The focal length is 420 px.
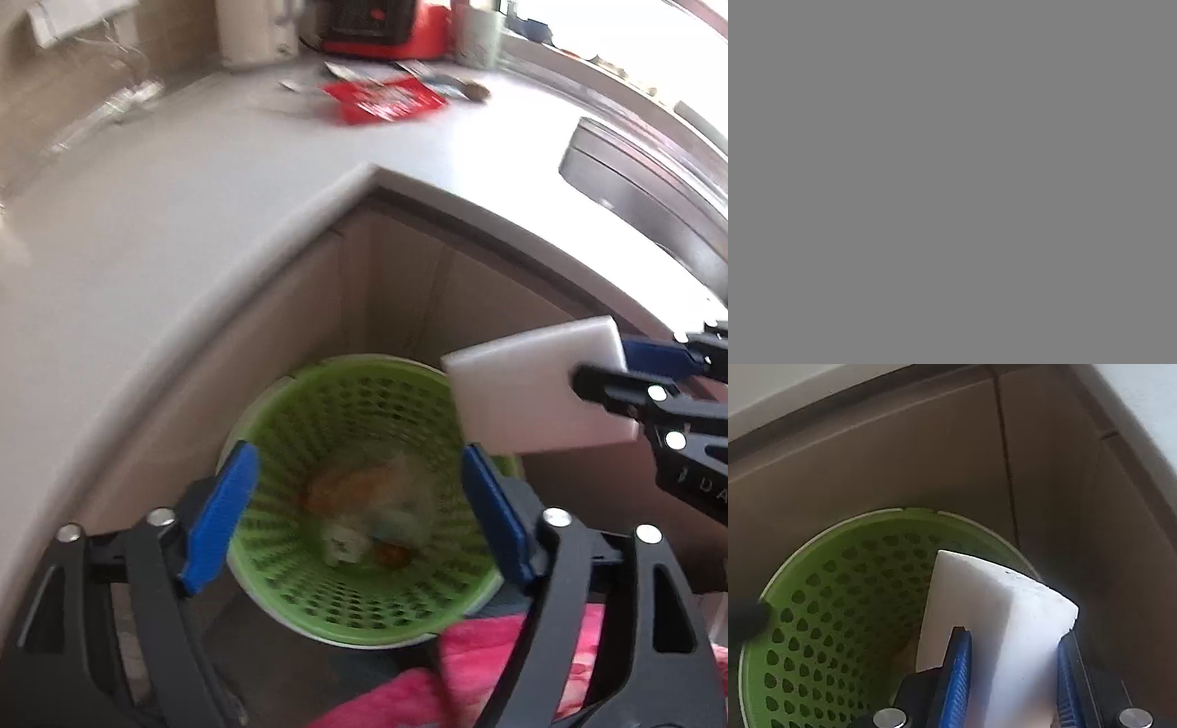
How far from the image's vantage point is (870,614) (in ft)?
1.531

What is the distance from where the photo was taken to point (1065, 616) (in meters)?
0.108

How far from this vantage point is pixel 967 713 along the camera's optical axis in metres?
0.113

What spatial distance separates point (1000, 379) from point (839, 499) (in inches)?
6.27

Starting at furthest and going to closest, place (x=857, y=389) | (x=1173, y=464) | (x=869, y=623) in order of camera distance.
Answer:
(x=869, y=623)
(x=857, y=389)
(x=1173, y=464)

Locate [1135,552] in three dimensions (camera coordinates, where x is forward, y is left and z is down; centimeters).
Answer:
(24.1, -11.1, 0.5)

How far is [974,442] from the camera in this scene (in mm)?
326

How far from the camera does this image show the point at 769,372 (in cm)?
24.0

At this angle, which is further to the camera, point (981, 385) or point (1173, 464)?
point (981, 385)

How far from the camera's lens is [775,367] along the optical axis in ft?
0.791

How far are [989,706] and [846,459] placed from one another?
0.239 m

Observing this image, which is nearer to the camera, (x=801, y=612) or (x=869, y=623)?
(x=801, y=612)

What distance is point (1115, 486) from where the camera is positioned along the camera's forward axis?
0.243m

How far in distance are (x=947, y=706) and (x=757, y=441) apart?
0.778 ft

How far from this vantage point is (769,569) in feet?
1.258

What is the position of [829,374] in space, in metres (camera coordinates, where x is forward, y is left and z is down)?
(0.228, 0.075, -0.099)

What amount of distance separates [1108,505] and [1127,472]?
0.047 meters

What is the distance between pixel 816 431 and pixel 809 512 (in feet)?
0.284

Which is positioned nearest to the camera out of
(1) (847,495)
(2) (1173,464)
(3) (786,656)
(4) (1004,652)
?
(4) (1004,652)

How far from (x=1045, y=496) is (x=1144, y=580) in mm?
189

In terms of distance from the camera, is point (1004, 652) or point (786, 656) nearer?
point (1004, 652)

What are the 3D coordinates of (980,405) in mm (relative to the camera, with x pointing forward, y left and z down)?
(294, -19, -101)

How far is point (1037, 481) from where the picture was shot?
1.282 ft
